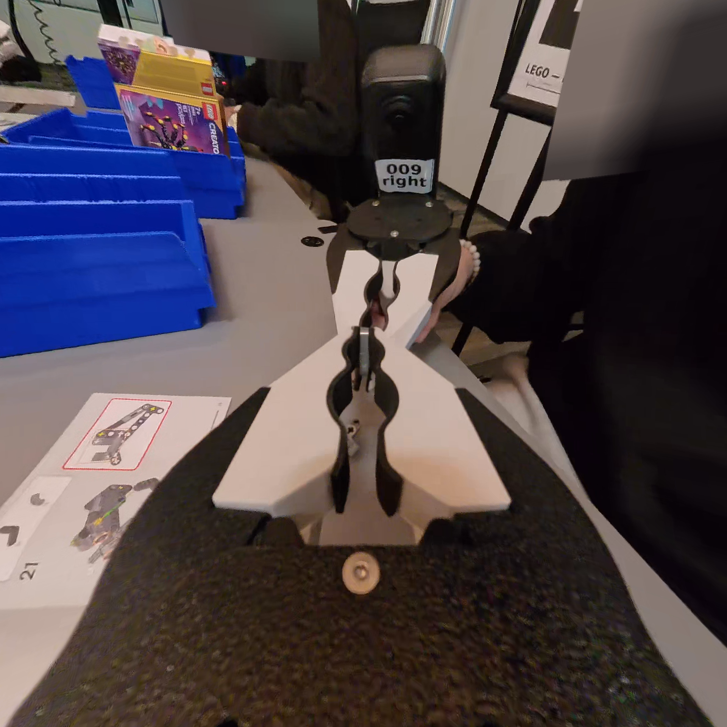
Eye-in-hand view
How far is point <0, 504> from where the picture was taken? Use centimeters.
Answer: 18.0 centimeters
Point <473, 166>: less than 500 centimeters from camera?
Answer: yes
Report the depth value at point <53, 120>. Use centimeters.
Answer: 49.7 centimeters
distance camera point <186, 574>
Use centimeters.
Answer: 5.3 centimeters
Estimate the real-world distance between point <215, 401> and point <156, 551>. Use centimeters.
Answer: 20.9 centimeters
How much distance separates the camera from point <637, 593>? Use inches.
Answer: 7.5 inches
